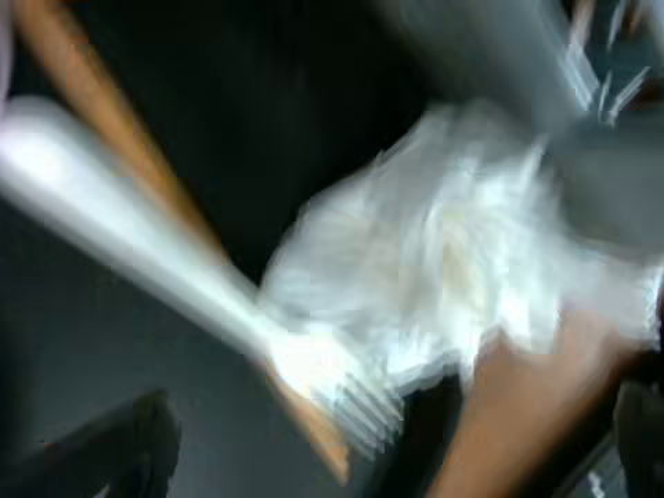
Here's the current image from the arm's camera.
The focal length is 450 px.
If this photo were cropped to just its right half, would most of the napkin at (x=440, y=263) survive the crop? yes
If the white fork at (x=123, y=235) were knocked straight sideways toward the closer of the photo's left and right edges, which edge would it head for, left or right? left
